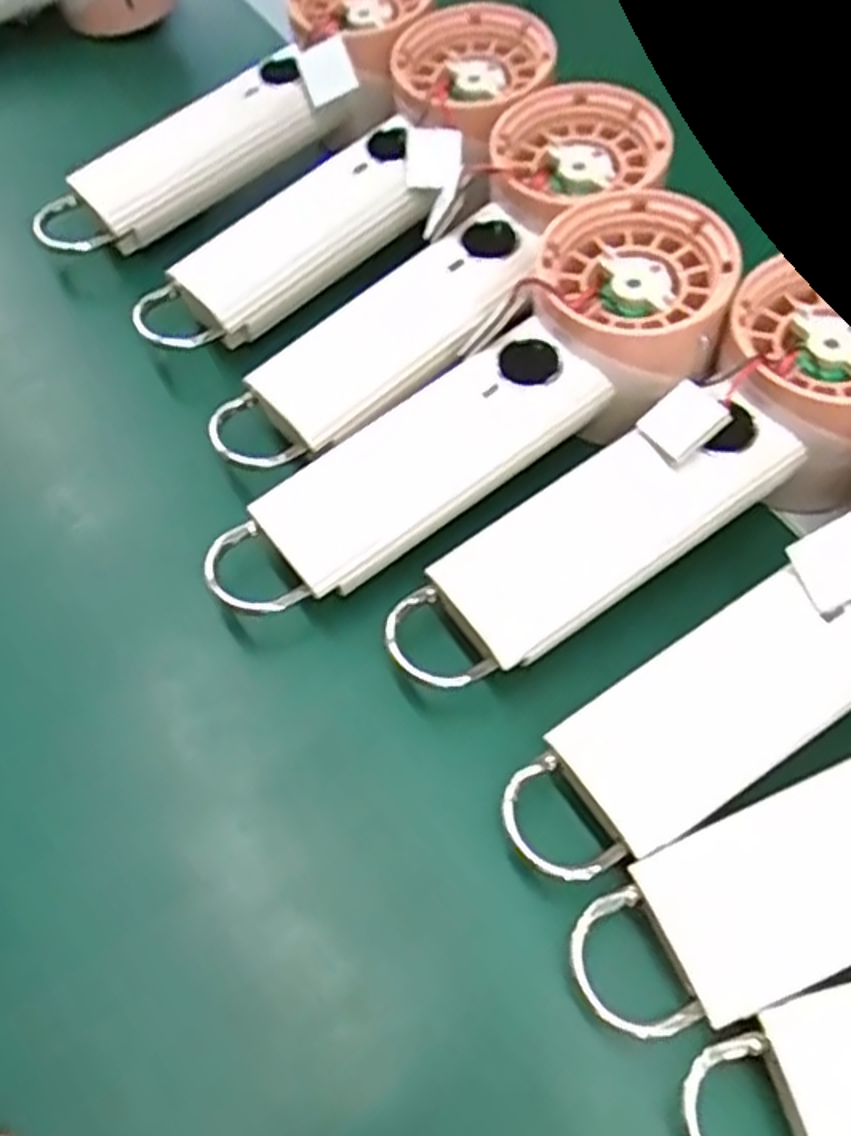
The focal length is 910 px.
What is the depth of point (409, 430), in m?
0.276
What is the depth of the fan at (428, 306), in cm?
32.0
